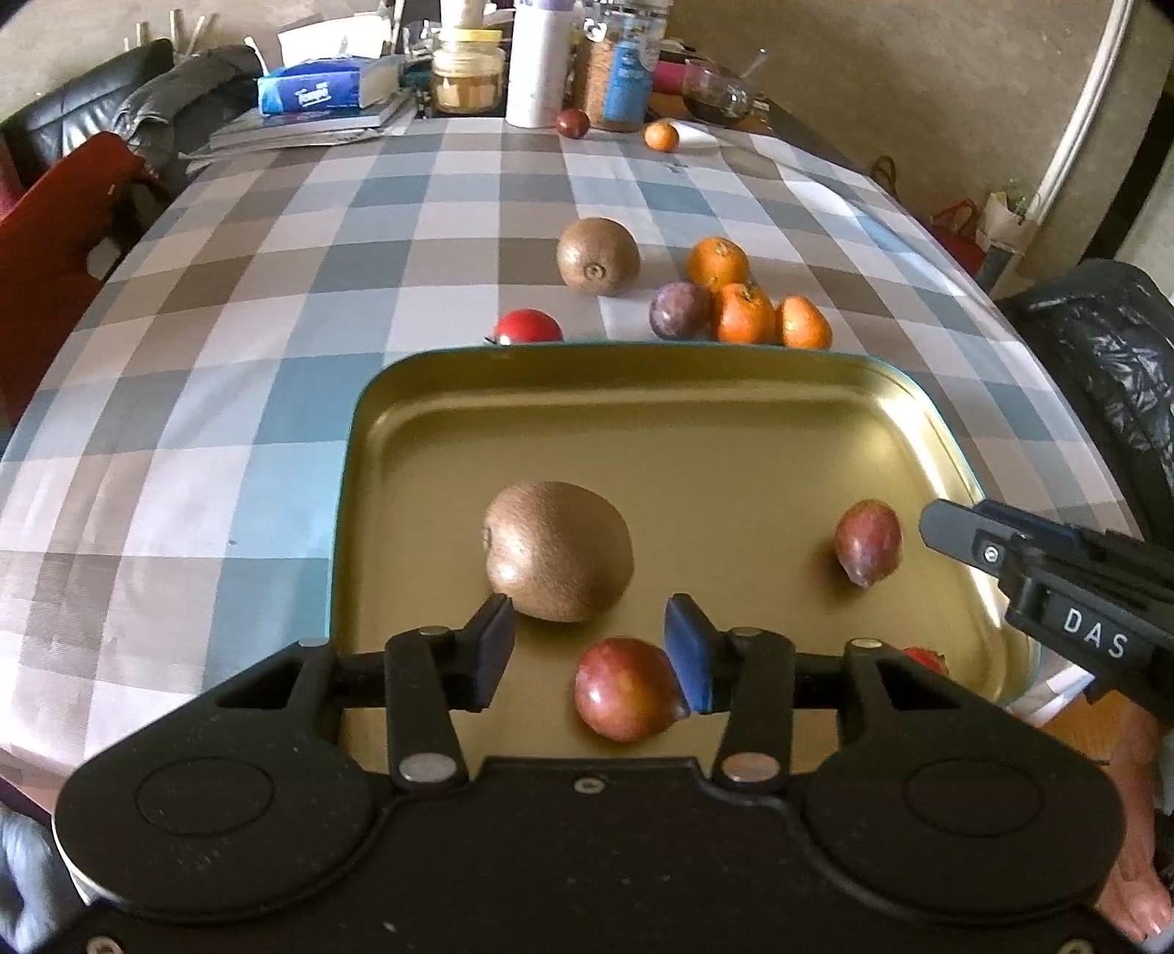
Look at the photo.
In this photo, the way the gold tray at [731, 459] must go, left or right, to reach the white bottle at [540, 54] is left.
Relative to the gold tray at [731, 459], the brown kiwi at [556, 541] in camera depth is closer.
toward the gold tray at [731, 459], the camera-relative depth direction for the white bottle: closer
Sliding the white bottle over to the brown kiwi would move it in the image in this vertical direction: down.
